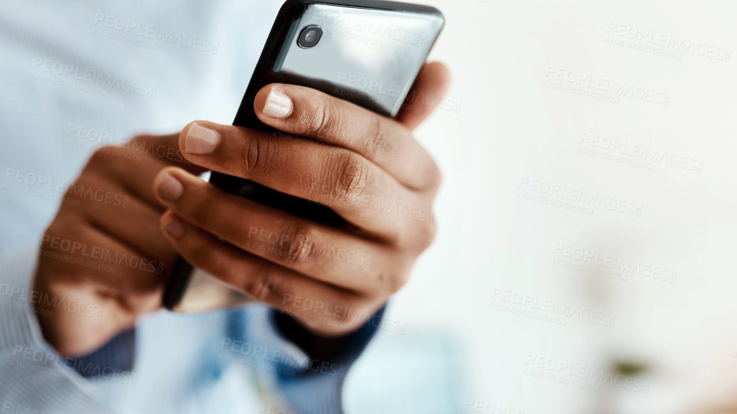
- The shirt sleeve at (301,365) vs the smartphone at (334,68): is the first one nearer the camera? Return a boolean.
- false
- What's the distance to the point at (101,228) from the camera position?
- 9.9 inches
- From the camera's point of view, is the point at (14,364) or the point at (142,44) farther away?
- the point at (142,44)
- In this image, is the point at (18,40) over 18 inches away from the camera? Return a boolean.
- false
